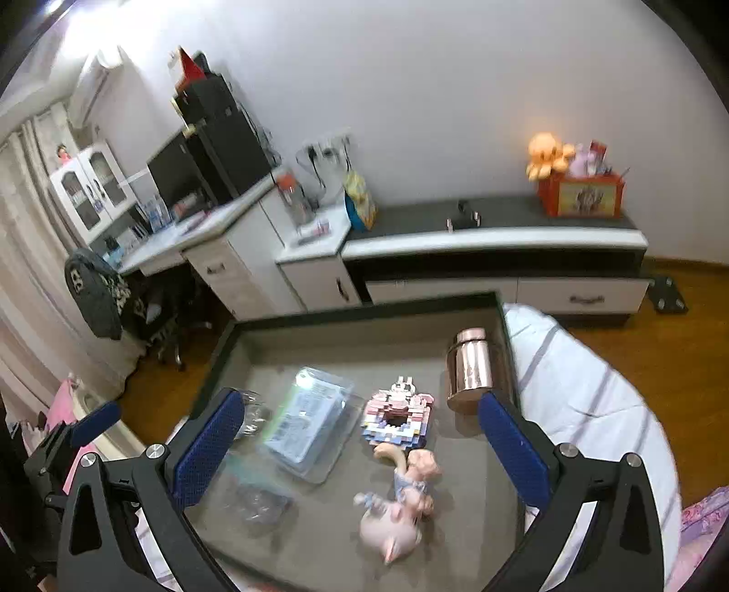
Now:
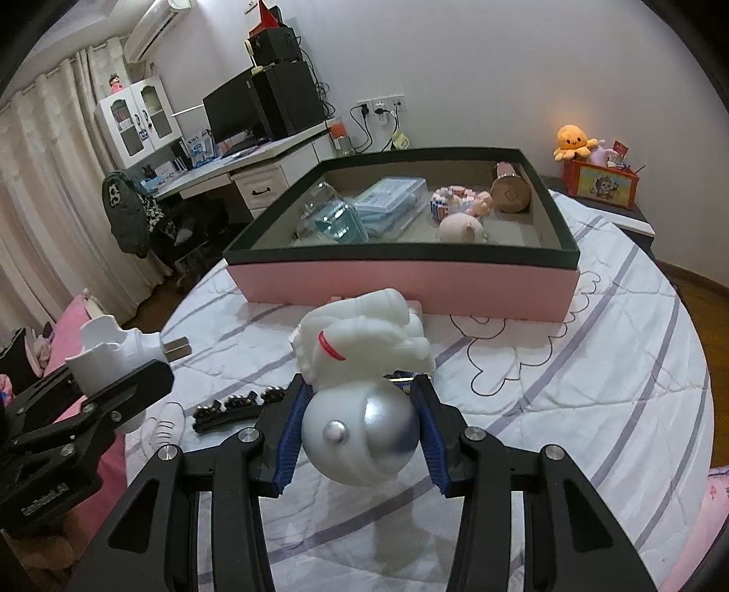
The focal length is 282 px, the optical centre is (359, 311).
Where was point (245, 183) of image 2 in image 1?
[199, 260]
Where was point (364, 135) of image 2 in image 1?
[316, 182]
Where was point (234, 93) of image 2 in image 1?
[175, 156]
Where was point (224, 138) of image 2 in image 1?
[177, 200]
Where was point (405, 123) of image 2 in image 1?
[357, 162]
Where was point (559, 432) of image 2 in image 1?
out of view
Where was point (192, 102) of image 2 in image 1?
[140, 164]
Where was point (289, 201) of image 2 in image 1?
[203, 411]
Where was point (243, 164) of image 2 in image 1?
[192, 243]
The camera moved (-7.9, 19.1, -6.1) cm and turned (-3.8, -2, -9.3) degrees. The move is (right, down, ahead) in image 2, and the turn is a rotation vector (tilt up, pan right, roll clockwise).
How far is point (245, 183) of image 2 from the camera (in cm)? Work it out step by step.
Same point in image 1: (199, 260)
Lens distortion: too large to triangulate
Estimated depth ≈ 108.9 cm
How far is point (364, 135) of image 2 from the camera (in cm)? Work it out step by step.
Same point in image 1: (316, 182)
Lens distortion: too large to triangulate
Estimated depth ≈ 123.2 cm
